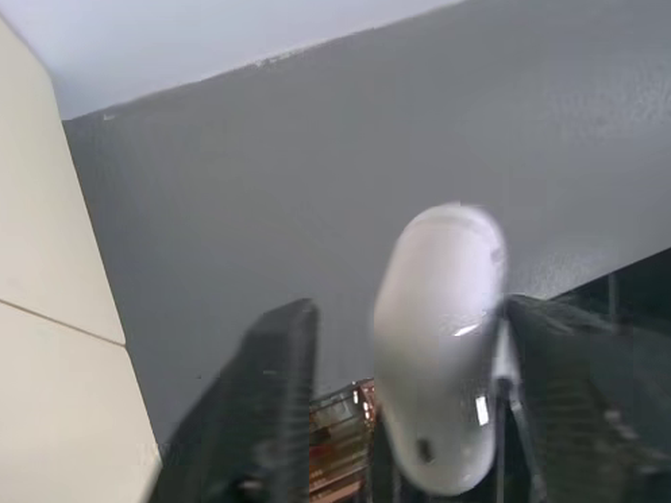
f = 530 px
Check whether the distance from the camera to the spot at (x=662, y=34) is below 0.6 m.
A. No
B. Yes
A
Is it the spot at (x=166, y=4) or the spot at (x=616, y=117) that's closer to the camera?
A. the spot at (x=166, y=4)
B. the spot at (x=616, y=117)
A
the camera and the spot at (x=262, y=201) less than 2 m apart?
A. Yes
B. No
A
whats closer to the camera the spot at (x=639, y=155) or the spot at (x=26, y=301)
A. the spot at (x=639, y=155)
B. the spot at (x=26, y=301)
B
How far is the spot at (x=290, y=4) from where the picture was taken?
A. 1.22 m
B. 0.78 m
B
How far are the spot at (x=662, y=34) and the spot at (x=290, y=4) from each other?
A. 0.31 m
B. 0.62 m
B
